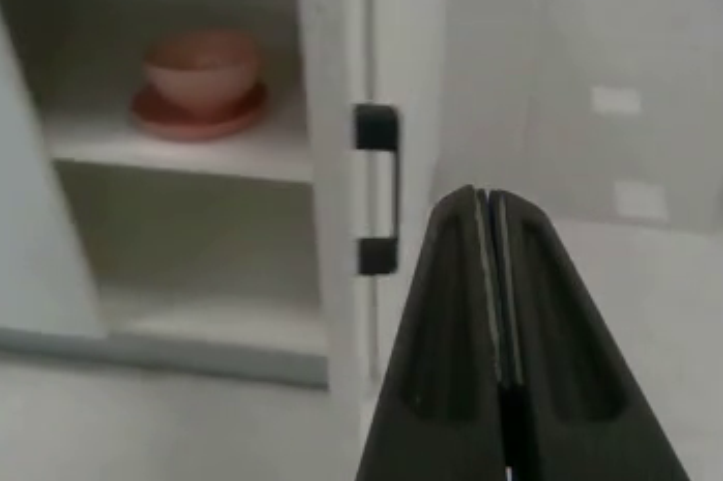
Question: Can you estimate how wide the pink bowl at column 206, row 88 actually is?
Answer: 0.128 metres

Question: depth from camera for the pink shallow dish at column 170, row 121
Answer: 0.801 metres

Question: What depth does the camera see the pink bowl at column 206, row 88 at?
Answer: 0.800 metres

